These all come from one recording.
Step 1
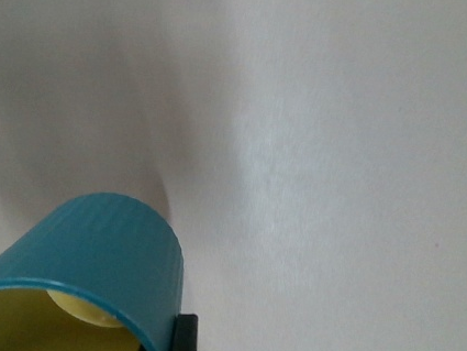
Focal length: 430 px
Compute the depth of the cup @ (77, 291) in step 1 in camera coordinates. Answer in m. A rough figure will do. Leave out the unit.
0.11

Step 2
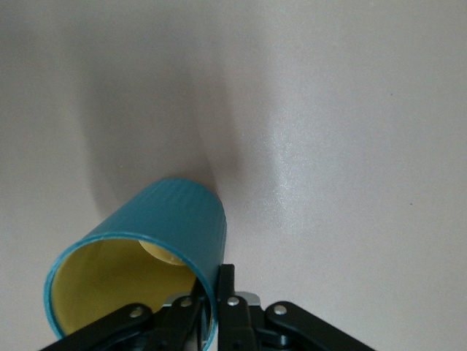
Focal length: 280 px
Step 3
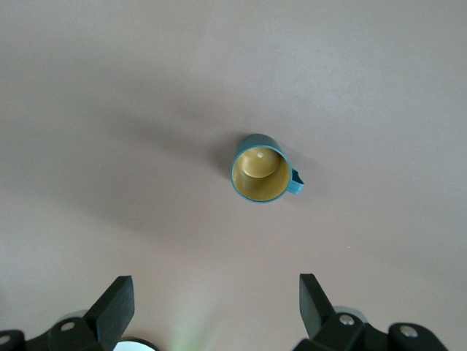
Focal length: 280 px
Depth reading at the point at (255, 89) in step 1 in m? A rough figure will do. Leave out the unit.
0.23

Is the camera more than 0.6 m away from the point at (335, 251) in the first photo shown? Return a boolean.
false

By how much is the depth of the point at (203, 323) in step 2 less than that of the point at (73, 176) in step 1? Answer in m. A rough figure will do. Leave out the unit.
0.10

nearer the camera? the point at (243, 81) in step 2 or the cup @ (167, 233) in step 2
cup @ (167, 233) in step 2

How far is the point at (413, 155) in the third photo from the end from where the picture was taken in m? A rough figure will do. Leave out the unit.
0.24

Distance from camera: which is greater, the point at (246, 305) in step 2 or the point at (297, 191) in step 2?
point at (297, 191) in step 2

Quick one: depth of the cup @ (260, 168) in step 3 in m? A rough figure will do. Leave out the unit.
0.46

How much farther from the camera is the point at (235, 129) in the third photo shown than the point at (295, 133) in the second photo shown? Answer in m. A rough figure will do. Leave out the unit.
0.26

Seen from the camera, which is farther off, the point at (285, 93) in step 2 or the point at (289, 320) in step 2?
point at (285, 93) in step 2

